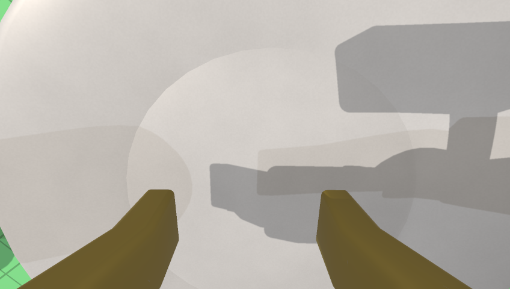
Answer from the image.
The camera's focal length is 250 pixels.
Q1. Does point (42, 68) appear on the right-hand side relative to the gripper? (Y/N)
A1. N

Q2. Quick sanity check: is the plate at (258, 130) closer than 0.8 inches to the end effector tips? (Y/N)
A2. N

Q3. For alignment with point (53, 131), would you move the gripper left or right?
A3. Left

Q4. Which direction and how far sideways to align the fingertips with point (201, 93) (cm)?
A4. 1.9 centimetres left

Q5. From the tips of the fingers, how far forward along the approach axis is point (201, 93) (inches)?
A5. 1.2 inches

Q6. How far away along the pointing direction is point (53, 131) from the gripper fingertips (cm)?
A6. 2.2 centimetres

